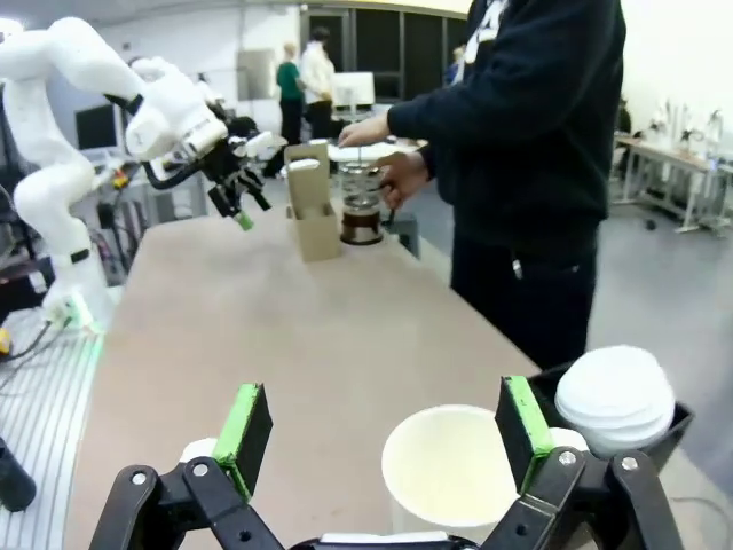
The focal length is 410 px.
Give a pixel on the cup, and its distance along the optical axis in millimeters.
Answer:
(448, 472), 245 millimeters

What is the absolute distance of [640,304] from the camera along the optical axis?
7.804 feet

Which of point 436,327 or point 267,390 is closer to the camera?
point 267,390

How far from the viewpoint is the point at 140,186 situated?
6.873 ft

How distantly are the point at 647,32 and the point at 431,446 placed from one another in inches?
299.36

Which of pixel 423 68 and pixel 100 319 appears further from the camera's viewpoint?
pixel 423 68

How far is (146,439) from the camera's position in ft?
1.387

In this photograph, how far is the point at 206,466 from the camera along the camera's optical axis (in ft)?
0.295

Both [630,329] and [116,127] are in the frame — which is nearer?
[630,329]

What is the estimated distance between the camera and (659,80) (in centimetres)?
488.3

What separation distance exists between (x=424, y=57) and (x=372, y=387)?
680.3cm

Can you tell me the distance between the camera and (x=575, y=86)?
0.483 meters

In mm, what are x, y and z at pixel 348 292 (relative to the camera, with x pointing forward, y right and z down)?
(723, -30, 16)

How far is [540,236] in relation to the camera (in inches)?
25.30

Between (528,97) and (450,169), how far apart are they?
0.254 meters

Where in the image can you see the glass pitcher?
[361, 212]

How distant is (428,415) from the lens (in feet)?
0.800

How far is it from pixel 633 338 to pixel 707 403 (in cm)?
62.3

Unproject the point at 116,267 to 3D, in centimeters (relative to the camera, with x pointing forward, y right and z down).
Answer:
(231.5, -157.5, -10.0)
